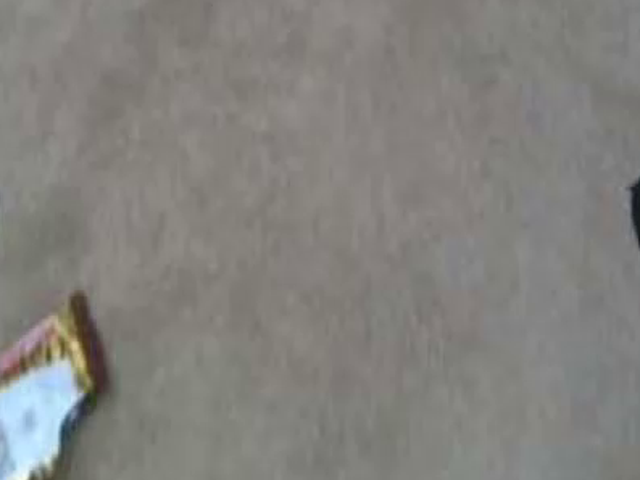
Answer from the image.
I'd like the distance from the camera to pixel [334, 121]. About 44.1 centimeters
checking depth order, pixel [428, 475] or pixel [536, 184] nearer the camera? Pixel [428, 475]
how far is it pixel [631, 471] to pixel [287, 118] About 21.9 centimeters
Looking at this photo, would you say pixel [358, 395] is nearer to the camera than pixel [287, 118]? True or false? True
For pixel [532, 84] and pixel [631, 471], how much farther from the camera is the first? About 9.4 centimeters
